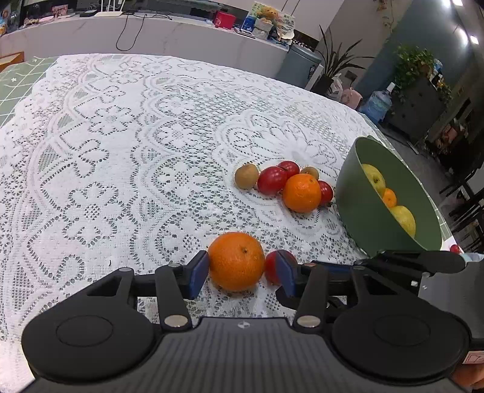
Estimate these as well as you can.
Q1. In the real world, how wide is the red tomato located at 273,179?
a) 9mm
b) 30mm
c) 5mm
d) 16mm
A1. b) 30mm

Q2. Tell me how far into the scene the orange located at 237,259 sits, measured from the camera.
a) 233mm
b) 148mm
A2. b) 148mm

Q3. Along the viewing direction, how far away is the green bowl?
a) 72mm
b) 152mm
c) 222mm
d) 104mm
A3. c) 222mm

